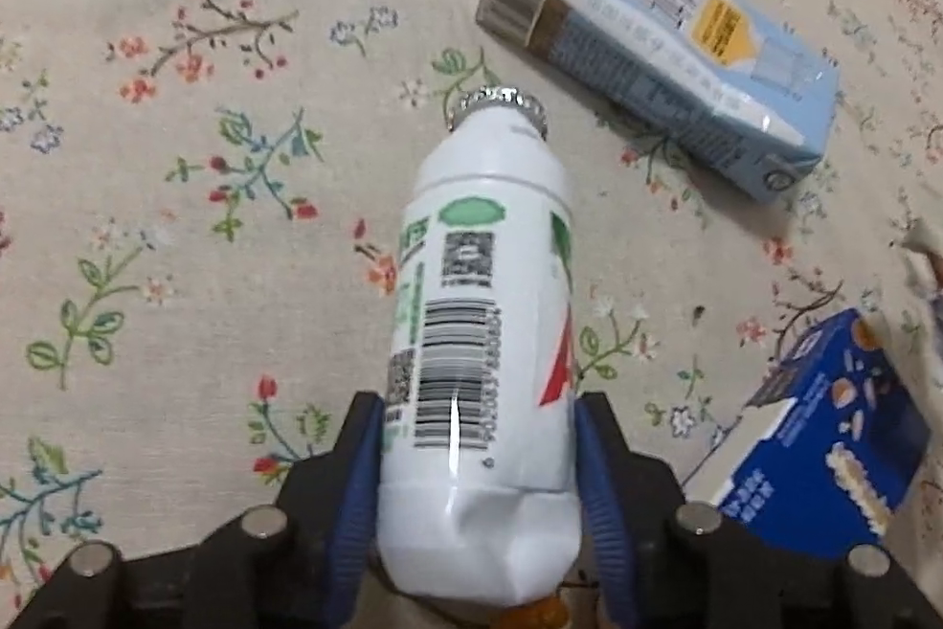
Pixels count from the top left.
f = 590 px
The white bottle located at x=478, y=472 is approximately 0.03 meters in width.
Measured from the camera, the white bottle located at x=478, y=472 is 0.09 meters away.
